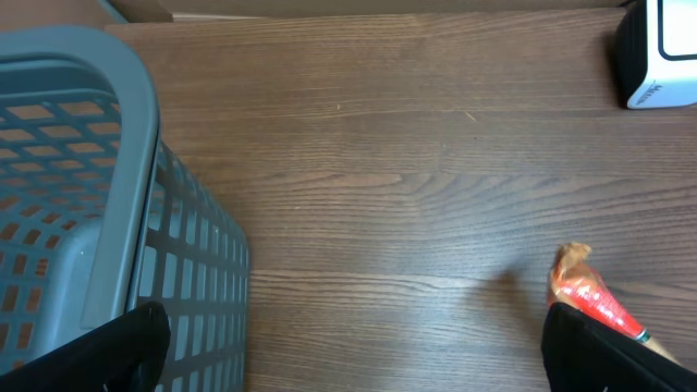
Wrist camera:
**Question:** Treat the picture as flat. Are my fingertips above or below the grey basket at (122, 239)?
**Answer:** below

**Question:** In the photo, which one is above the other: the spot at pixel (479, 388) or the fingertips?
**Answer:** the fingertips

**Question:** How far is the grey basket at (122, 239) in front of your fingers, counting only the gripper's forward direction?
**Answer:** about 5.5 cm

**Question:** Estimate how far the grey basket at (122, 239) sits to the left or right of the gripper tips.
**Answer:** 9.6 cm to the left

